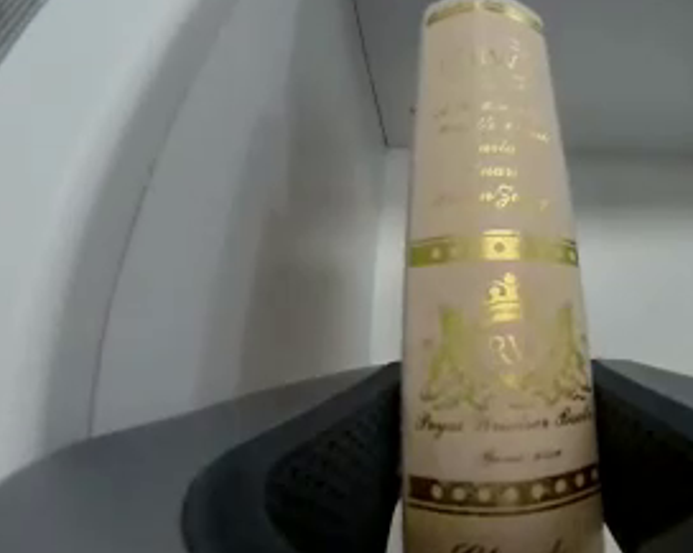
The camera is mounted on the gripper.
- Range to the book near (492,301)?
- 7.7cm, roughly.
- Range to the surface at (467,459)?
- 7.5cm, roughly.
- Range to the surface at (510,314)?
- 7.6cm, roughly.
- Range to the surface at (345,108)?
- 20.5cm, roughly.
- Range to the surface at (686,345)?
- 23.5cm, roughly.
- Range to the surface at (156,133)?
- 7.8cm, roughly.
